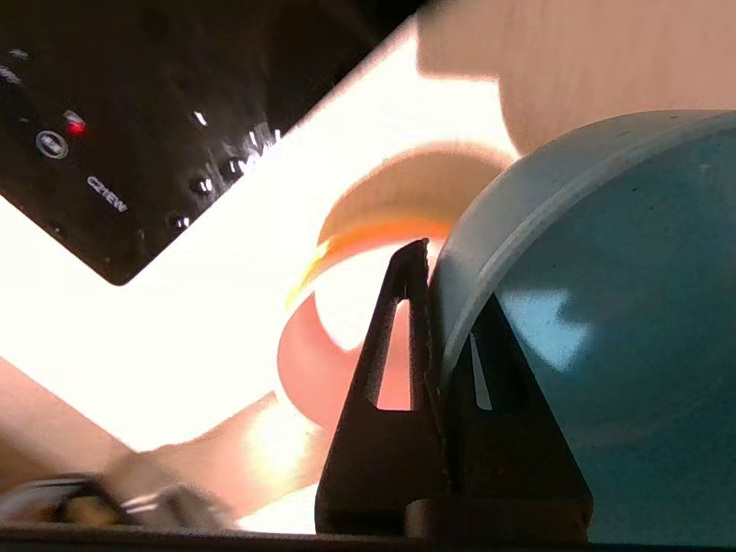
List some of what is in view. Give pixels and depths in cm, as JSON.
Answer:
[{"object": "light blue bowl", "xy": [655, 322], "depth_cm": 15.3}]

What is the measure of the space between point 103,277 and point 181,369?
2.90 inches

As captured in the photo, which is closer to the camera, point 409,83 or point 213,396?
point 409,83

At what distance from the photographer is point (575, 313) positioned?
15.6 centimetres

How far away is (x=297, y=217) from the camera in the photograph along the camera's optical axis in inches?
10.28

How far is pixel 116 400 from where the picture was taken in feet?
1.077

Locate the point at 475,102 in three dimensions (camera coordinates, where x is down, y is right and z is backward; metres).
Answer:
(-0.081, 0.050, -0.231)

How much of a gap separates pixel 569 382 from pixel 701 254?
0.182 feet

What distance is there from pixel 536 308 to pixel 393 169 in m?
0.118

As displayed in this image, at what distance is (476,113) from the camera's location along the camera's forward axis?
234mm

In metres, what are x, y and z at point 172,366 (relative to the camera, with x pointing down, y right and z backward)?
(0.056, -0.121, -0.312)

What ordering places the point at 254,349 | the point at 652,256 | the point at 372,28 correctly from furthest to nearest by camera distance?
the point at 254,349 → the point at 372,28 → the point at 652,256

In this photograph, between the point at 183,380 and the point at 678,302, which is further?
the point at 183,380

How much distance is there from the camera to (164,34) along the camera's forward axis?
21.8cm

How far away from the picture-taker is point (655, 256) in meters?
0.143

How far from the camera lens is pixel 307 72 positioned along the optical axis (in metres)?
0.225

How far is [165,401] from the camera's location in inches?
12.87

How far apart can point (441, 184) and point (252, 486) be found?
0.261 metres
